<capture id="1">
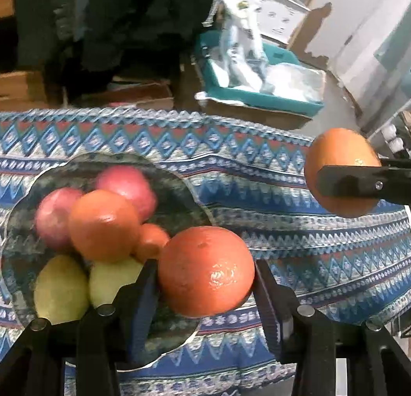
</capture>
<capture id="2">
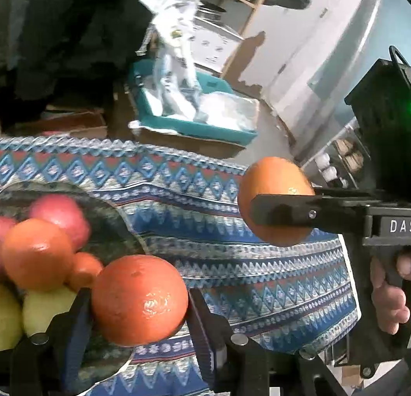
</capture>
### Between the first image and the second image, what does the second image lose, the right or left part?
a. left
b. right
a.

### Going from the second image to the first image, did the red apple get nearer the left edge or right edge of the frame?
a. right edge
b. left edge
a.

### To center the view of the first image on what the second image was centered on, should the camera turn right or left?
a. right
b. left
a.

